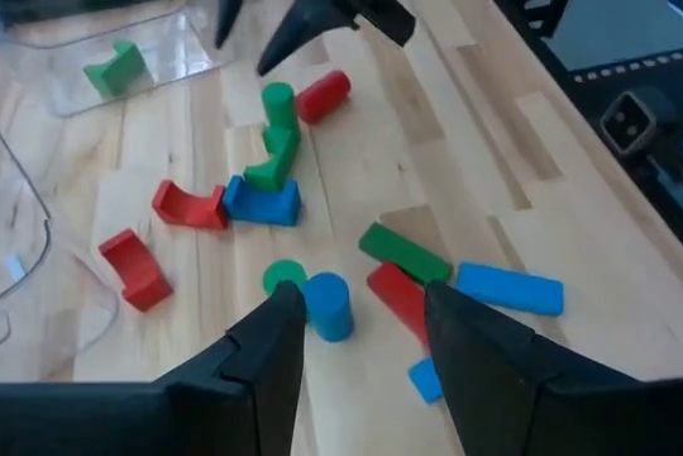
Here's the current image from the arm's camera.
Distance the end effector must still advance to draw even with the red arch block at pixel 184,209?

26cm

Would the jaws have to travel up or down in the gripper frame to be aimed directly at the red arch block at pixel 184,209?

Down

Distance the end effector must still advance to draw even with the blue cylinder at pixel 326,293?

14cm

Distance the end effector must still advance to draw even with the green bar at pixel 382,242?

22cm

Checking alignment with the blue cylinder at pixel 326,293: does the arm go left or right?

Left

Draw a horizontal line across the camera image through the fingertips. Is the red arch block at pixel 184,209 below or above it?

Above

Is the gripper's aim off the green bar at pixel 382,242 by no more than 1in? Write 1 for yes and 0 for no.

0

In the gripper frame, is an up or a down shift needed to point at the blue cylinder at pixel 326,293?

Down

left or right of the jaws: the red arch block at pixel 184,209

Left

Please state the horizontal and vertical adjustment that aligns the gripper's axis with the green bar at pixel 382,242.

3cm right, then 7cm down

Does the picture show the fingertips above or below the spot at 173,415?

Above

